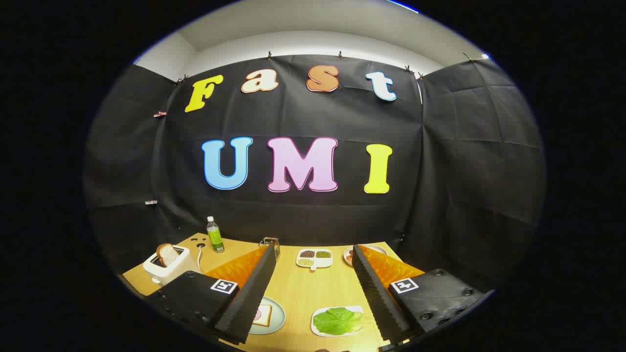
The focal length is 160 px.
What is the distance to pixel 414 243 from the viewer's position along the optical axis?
33.67 inches

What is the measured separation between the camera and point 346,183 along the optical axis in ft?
2.721

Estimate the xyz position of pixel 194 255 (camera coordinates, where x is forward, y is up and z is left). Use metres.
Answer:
(0.518, -0.405, 0.591)

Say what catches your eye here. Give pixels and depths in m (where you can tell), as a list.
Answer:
- wooden desk [303,293]: 0.410 m
- pale round plate [277,317]

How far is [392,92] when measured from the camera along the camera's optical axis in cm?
81.4

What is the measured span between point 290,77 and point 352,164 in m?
0.713

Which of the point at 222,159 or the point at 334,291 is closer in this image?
the point at 334,291

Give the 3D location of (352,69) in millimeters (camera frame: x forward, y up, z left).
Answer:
(776, 846, -226)

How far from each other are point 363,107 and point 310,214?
751 mm

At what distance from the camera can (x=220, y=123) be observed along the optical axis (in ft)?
2.468

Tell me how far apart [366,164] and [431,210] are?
53.5 cm

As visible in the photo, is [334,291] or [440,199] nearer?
[334,291]

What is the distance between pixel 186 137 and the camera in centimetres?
73.9

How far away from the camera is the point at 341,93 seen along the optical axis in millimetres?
790

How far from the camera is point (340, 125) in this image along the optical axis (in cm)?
80.2

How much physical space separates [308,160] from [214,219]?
2.275ft

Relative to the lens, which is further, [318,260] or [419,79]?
[419,79]

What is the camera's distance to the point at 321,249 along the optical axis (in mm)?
711
